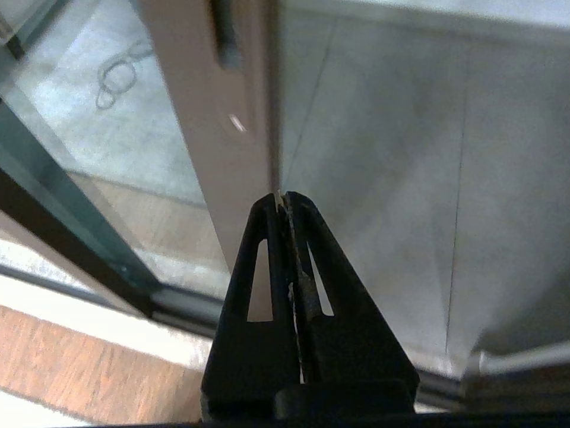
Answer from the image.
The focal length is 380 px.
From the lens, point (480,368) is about 1.065 metres away.
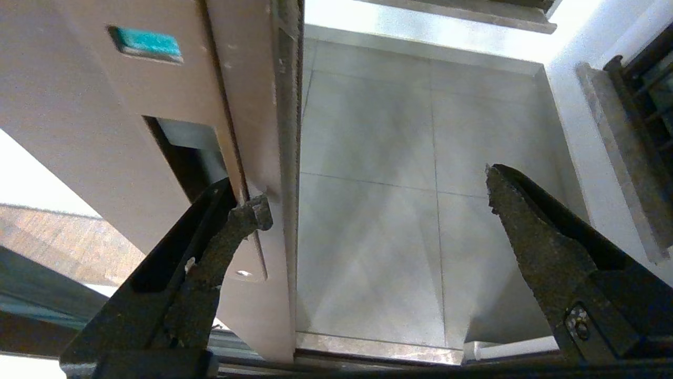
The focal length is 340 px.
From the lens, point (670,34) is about 1.186 metres away.
